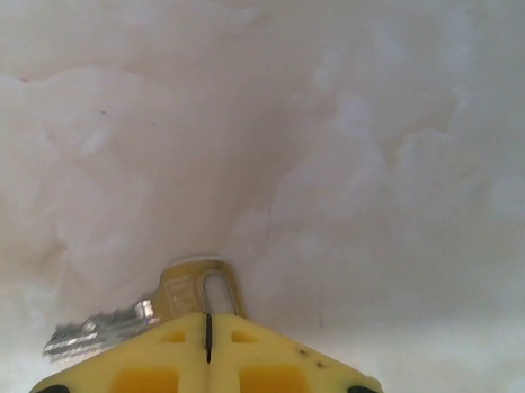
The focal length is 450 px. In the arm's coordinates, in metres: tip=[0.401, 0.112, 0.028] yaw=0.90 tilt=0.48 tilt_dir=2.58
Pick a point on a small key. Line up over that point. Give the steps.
Small key: pixel (196, 284)
Going straight down, the gripper lands at: (213, 311)
Error right in the image ≈ -0.004 m
Error up in the image ≈ 0.007 m
Image right, in the arm's axes = (cos(yaw), sin(yaw)) = (cos(0.90), sin(0.90)) = (0.622, 0.783)
Image up, in the arm's axes = (-sin(yaw), cos(yaw)) = (-0.783, 0.622)
Move = error right * image right + error up * image up = -0.004 * (0.622, 0.783) + 0.007 * (-0.783, 0.622) = (-0.008, 0.001) m
New position = tip + move = (0.401, 0.112) + (-0.008, 0.001) = (0.393, 0.113) m
Distance to move = sqrt((-0.008)^2 + 0.001^2) = 0.008 m
Lined up before moving (within 0.02 m)? 0.008 < 0.02, so yes
